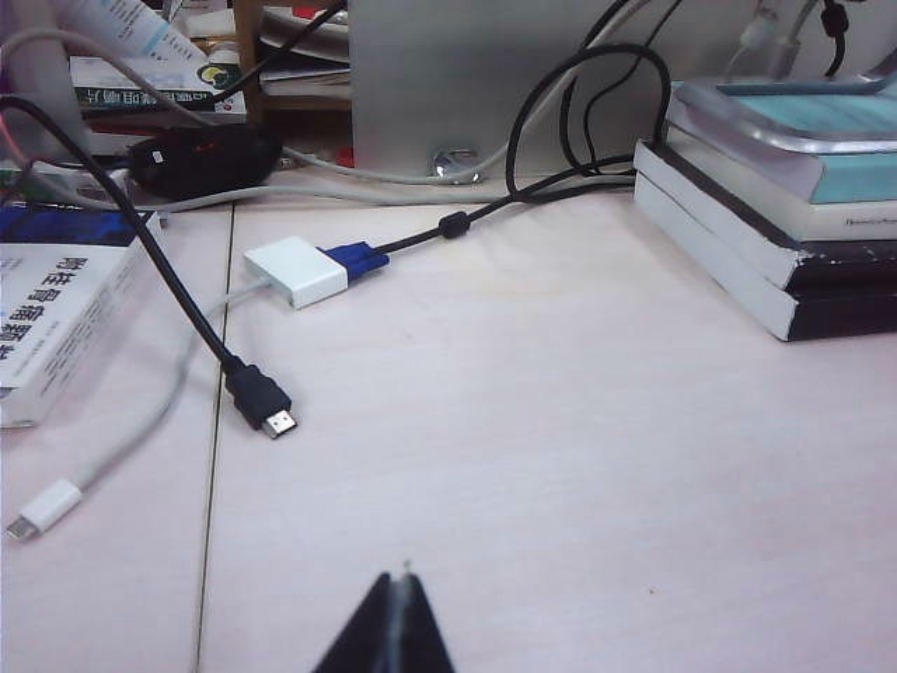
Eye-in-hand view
The black plug at [262, 397] sideways from the fingers: how far?
(a) 8 centimetres left
(b) 8 centimetres right
Answer: a
Distance of the white adapter at [296, 271] from the gripper fingertips?
(a) 16 centimetres
(b) 63 centimetres
(c) 32 centimetres
Answer: c
How far must the end effector move forward until its tips are level with the black plug at [262, 397]?
(a) 18 centimetres
(b) 36 centimetres
Answer: a
